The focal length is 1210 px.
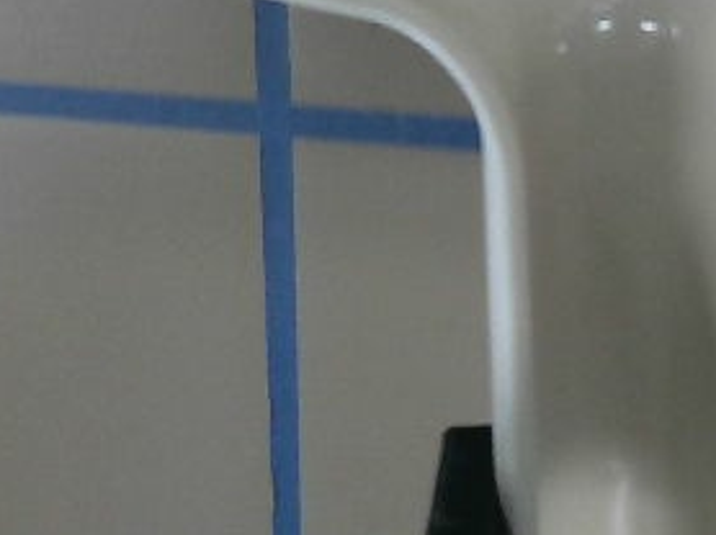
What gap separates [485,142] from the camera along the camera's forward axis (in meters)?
0.140

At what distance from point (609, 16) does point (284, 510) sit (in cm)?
29.3

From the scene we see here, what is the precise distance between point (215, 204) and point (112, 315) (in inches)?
2.09

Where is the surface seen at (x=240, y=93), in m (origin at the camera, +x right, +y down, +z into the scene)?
(-0.033, -0.050, 0.349)

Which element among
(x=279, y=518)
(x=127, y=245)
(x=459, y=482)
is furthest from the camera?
(x=279, y=518)

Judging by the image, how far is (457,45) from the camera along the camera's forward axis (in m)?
0.137

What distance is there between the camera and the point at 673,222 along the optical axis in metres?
0.136

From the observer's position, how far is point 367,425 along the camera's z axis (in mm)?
384

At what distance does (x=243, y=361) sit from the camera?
1.264 feet

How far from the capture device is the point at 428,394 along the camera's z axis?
37.4cm

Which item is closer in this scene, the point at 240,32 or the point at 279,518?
the point at 240,32

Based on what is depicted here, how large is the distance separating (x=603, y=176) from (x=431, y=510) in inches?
1.68

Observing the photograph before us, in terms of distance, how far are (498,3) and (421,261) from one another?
0.722ft

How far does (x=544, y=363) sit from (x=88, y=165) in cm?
25.5

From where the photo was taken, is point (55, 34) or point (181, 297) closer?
point (55, 34)

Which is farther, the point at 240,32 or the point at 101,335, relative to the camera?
the point at 101,335

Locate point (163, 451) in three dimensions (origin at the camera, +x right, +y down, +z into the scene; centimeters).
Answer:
(-6.2, 5.9, 40.6)

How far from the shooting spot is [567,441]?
0.140 m

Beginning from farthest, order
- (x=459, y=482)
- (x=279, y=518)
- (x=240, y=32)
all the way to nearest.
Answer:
1. (x=279, y=518)
2. (x=240, y=32)
3. (x=459, y=482)

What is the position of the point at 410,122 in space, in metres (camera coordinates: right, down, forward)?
(0.015, -0.041, 0.340)

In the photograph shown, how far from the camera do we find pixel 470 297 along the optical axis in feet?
1.171

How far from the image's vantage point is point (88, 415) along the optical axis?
407 millimetres
